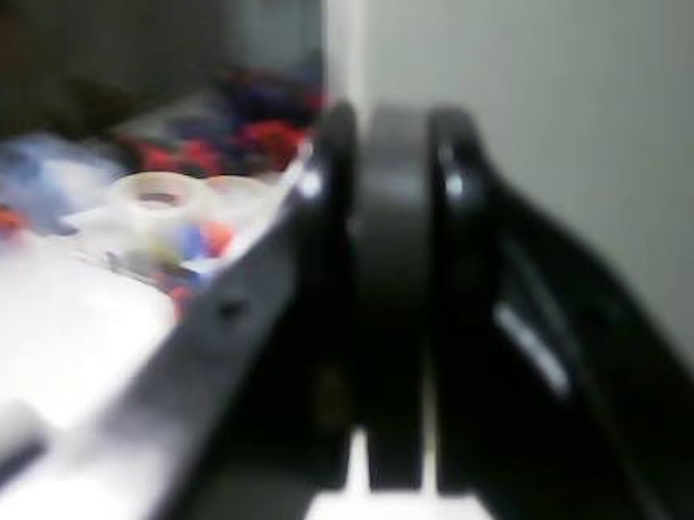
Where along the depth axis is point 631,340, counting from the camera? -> Approximately 7.4 centimetres.
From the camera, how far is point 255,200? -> About 106.9 centimetres.
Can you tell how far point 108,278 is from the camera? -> It's roughly 100.8 centimetres from the lens.
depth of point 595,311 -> I'd say 7.7 centimetres.
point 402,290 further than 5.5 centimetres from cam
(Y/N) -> Y.
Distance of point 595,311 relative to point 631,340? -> 0.4 centimetres
